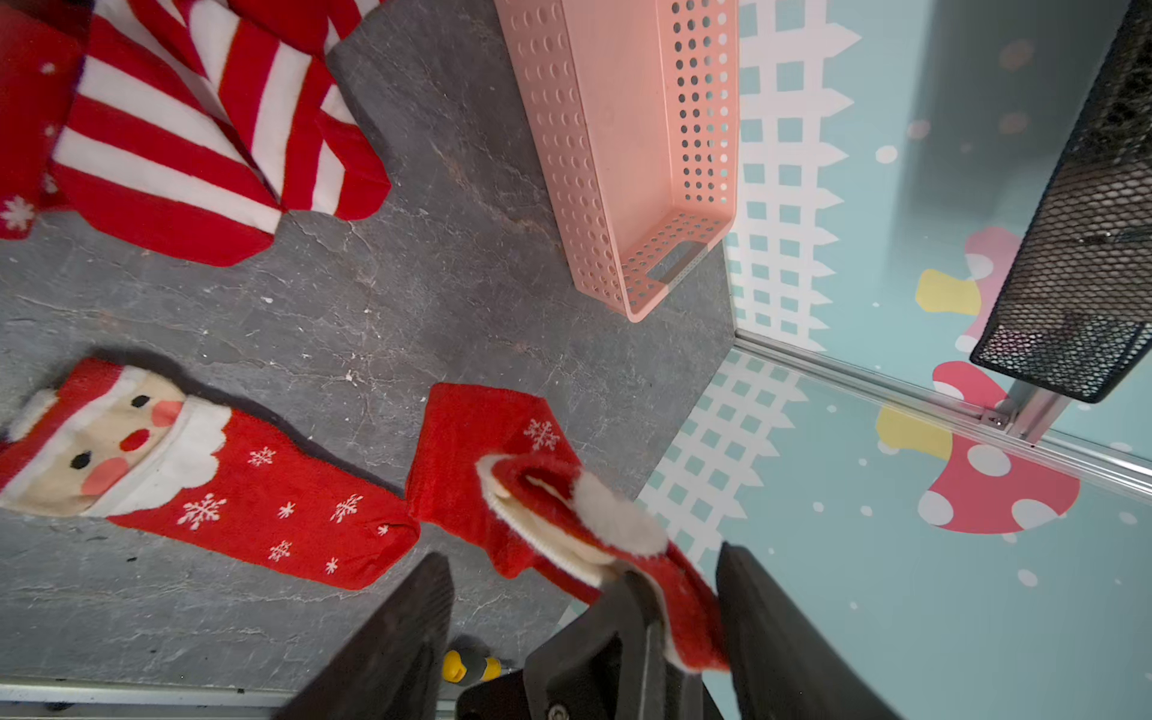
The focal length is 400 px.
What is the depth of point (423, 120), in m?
0.282
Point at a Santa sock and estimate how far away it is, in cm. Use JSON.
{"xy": [141, 456], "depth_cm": 22.3}
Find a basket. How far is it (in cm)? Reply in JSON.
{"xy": [626, 68], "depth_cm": 39.3}
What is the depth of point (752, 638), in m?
0.077
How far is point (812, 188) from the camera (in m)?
0.552
